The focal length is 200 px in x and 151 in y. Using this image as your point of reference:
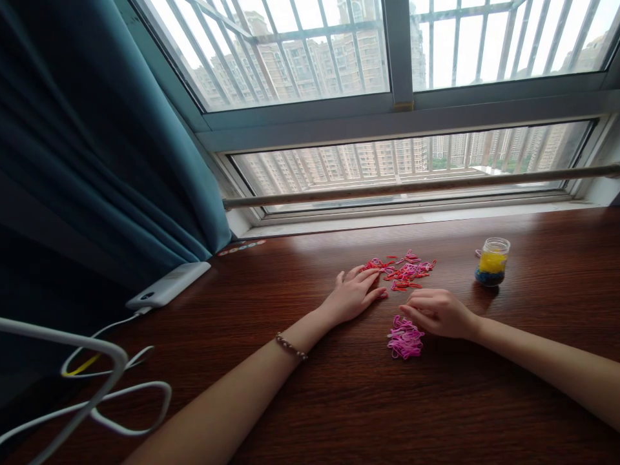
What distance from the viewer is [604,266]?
0.21 m

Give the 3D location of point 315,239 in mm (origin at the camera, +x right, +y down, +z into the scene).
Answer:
(20, 29, 664)

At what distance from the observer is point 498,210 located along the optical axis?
506 millimetres

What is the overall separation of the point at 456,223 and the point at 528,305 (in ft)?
1.27

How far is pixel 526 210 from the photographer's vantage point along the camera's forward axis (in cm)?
46.3

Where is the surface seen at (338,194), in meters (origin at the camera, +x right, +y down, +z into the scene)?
(0.078, -0.146, 0.589)

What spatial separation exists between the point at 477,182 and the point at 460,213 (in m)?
0.17

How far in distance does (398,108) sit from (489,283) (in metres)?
0.55

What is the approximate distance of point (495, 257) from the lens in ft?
0.78

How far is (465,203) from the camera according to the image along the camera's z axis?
1.932 feet

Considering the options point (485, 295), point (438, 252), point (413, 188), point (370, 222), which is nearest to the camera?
point (485, 295)

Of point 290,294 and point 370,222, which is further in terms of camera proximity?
point 370,222

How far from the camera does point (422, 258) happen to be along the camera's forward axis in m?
0.41

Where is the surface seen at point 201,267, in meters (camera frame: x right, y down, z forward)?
(-0.259, 0.119, 0.652)

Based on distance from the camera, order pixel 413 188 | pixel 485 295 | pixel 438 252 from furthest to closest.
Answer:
pixel 413 188
pixel 438 252
pixel 485 295

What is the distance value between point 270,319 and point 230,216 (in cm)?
49.3

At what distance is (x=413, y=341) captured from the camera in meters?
0.25

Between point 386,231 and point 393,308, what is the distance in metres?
0.35

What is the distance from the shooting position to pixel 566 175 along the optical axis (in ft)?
1.11

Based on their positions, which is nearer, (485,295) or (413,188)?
(485,295)

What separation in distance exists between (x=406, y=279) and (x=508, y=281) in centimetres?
19.0

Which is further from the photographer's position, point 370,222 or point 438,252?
point 370,222

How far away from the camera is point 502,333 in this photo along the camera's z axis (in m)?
0.19
